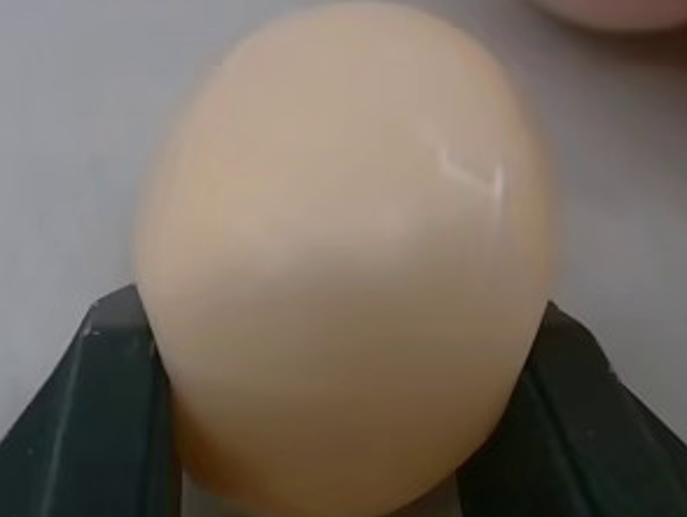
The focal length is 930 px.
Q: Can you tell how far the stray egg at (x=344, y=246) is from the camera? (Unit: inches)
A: The depth is 2.7 inches.
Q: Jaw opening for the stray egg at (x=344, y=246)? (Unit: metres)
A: Around 0.034 metres across.
